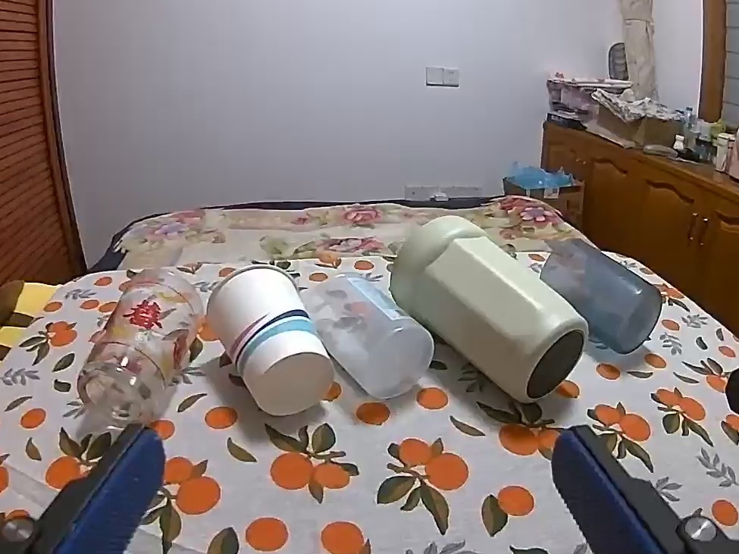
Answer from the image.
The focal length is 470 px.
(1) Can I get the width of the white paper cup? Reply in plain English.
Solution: Probably around 5.5 cm.
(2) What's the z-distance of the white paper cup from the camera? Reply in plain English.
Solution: Approximately 28.4 cm.
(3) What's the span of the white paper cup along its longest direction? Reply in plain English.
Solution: Probably 10.3 cm.
